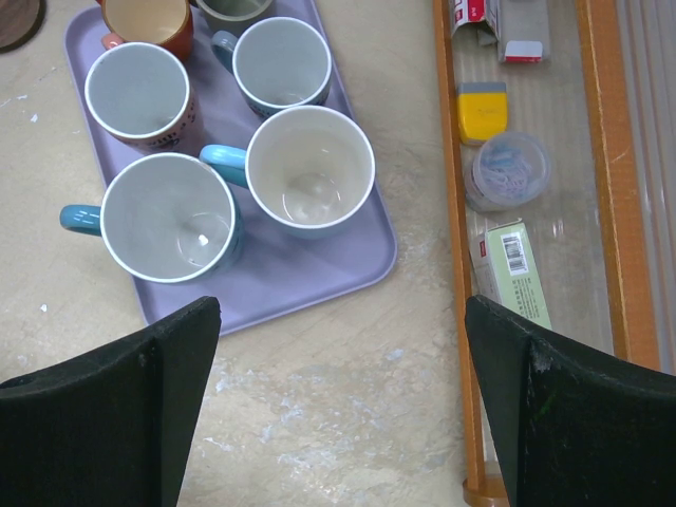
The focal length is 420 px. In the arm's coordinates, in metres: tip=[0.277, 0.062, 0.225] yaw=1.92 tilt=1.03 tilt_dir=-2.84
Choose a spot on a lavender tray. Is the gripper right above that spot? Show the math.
Lavender tray: at (285, 274)
Spot straight below the gripper: (324, 310)
Offset right in the image ≈ -0.033 m
Offset up in the image ≈ 0.031 m
Image right, in the arm's axes = (cos(yaw), sin(yaw)) = (cos(1.92), sin(1.92)) = (-0.342, 0.940)
Image up, in the arm's axes = (-sin(yaw), cos(yaw)) = (-0.940, -0.342)
Move = offset right · image right + offset up · image up = -0.033 · (-0.342, 0.940) + 0.031 · (-0.940, -0.342) = (-0.018, -0.042) m
Goal = tip + move = (0.277, 0.062) + (-0.018, -0.042) = (0.259, 0.020) m
Distance to move = √((-0.018)² + (-0.042)²) = 0.046 m
Lined up (within 0.02 m)? 0.046 ≥ 0.02, so no
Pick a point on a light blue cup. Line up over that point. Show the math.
Light blue cup: at (306, 168)
Spot straight below the gripper: (324, 310)
Offset right in the image ≈ -0.016 m
Offset up in the image ≈ 0.117 m
Image right, in the arm's axes = (cos(yaw), sin(yaw)) = (cos(1.92), sin(1.92)) = (-0.342, 0.940)
Image up, in the arm's axes = (-sin(yaw), cos(yaw)) = (-0.940, -0.342)
Move = offset right · image right + offset up · image up = -0.016 · (-0.342, 0.940) + 0.117 · (-0.940, -0.342) = (-0.105, -0.055) m
Goal = tip + move = (0.277, 0.062) + (-0.105, -0.055) = (0.172, 0.007) m
Distance to move = √((-0.105)² + (-0.055)²) = 0.119 m
Lined up before moving (within 0.02 m)? 0.119 ≥ 0.02, so no
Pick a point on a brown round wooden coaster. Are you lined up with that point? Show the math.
Brown round wooden coaster: at (29, 20)
Spot straight below the gripper: (324, 310)
Offset right in the image ≈ -0.261 m
Offset up in the image ≈ 0.251 m
Image right, in the arm's axes = (cos(yaw), sin(yaw)) = (cos(1.92), sin(1.92)) = (-0.342, 0.940)
Image up, in the arm's axes = (-sin(yaw), cos(yaw)) = (-0.940, -0.342)
Move = offset right · image right + offset up · image up = -0.261 · (-0.342, 0.940) + 0.251 · (-0.940, -0.342) = (-0.147, -0.331) m
Goal = tip + move = (0.277, 0.062) + (-0.147, -0.331) = (0.130, -0.269) m
Distance to move = √((-0.147)² + (-0.331)²) = 0.362 m
Lined up (within 0.02 m)? 0.362 ≥ 0.02, so no
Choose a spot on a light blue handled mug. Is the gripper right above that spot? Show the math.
Light blue handled mug: at (278, 62)
Spot straight below the gripper: (324, 310)
Offset right in the image ≈ -0.039 m
Offset up in the image ≈ 0.189 m
Image right, in the arm's axes = (cos(yaw), sin(yaw)) = (cos(1.92), sin(1.92)) = (-0.342, 0.940)
Image up, in the arm's axes = (-sin(yaw), cos(yaw)) = (-0.940, -0.342)
Move = offset right · image right + offset up · image up = -0.039 · (-0.342, 0.940) + 0.189 · (-0.940, -0.342) = (-0.164, -0.101) m
Goal = tip + move = (0.277, 0.062) + (-0.164, -0.101) = (0.113, -0.039) m
Distance to move = √((-0.164)² + (-0.101)²) = 0.193 m
Lined up (within 0.02 m)? 0.193 ≥ 0.02, so no
